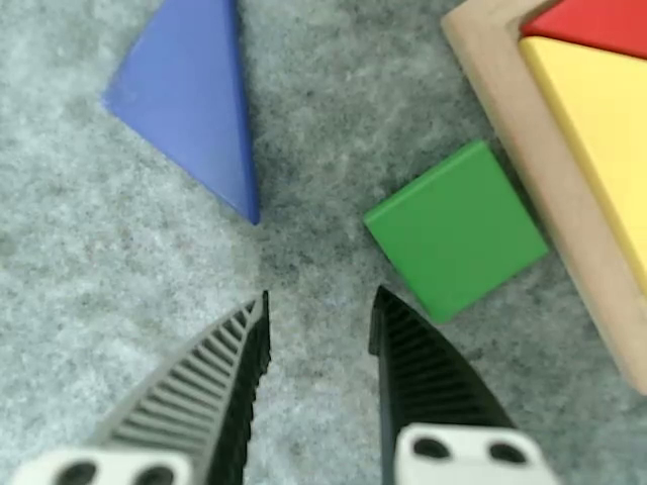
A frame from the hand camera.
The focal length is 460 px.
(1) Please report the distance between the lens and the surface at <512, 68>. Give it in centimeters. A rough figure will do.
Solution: It's about 11 cm away.
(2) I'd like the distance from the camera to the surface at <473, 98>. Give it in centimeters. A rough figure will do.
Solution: I'd estimate 12 cm.
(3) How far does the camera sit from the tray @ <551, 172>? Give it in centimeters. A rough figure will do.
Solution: Around 12 cm.
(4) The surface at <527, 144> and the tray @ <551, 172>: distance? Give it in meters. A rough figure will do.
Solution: About 0.01 m.
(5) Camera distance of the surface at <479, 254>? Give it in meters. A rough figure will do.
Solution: Depth: 0.12 m.
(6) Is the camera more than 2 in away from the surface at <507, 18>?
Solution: Yes
